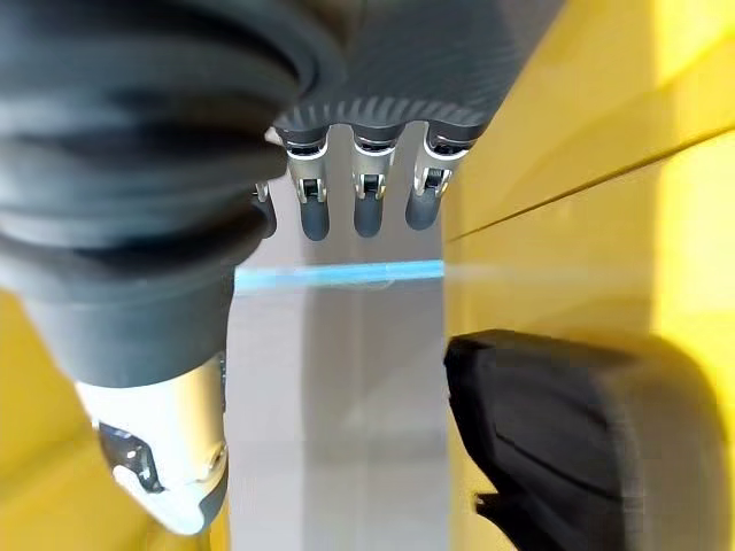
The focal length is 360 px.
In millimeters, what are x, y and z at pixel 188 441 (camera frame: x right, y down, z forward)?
(-49, 45, 111)

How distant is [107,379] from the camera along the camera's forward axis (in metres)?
0.084

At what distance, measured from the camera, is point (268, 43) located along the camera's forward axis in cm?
5.5

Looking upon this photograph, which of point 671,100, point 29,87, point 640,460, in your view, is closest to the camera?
point 29,87

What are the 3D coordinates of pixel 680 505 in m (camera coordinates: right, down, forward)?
(0.126, 0.081, 0.137)

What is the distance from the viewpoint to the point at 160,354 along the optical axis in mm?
85

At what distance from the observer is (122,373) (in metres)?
0.083

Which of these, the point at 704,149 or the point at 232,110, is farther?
the point at 704,149

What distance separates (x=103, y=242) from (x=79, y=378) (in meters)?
0.043

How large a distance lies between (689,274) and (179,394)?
20.4 centimetres

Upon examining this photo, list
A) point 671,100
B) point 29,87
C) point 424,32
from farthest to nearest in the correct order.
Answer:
point 671,100 → point 424,32 → point 29,87

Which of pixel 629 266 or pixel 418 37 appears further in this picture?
pixel 629 266

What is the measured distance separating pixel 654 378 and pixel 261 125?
5.97 inches

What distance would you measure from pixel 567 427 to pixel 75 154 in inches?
7.37

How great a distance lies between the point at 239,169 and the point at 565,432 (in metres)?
0.173

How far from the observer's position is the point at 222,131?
61 mm

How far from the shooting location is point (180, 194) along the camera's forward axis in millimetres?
60

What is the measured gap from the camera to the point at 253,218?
78 mm

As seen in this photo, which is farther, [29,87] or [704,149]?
[704,149]

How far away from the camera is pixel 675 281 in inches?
6.38

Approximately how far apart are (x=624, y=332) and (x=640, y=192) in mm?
71

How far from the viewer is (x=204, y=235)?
0.230ft

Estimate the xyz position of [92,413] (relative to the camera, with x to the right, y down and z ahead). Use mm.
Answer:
(-70, 33, 99)
